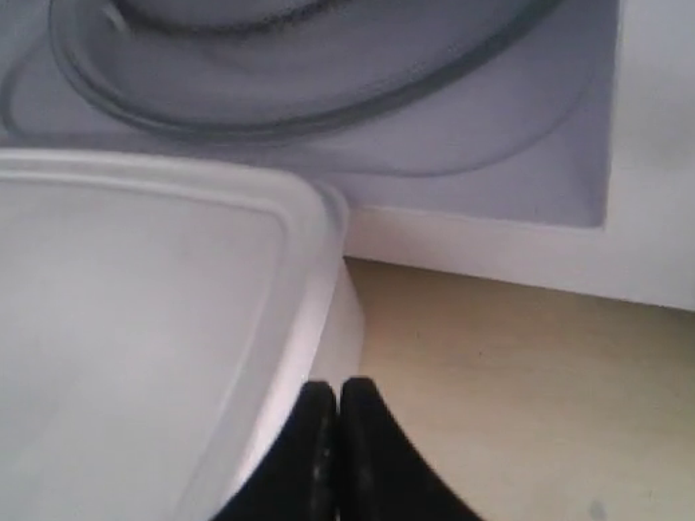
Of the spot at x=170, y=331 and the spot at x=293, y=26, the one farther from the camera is the spot at x=293, y=26.
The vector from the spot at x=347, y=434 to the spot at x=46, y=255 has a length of 15 centimetres.
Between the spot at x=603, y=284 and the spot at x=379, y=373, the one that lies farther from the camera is the spot at x=379, y=373.
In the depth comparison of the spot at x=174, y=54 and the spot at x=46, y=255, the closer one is the spot at x=46, y=255.
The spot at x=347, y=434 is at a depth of 10 centimetres.
